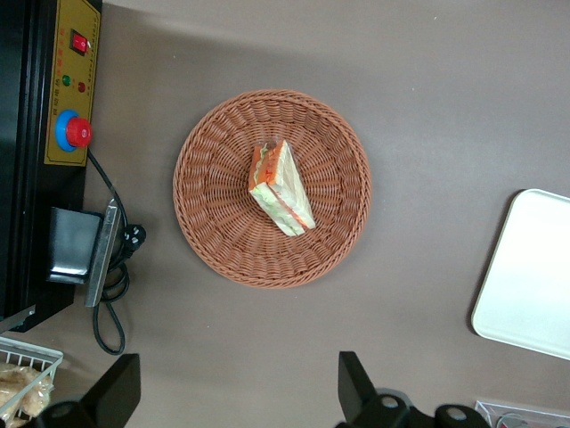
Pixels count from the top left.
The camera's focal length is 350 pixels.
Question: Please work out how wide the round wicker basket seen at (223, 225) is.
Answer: 0.291 m

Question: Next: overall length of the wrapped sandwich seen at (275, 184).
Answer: 0.147 m

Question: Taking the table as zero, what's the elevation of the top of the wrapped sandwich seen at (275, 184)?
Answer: 0.136 m

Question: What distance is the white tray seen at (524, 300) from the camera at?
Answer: 0.590 m

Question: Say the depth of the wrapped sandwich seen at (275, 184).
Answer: 0.426 m

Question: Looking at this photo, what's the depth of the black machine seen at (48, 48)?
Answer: 0.410 m

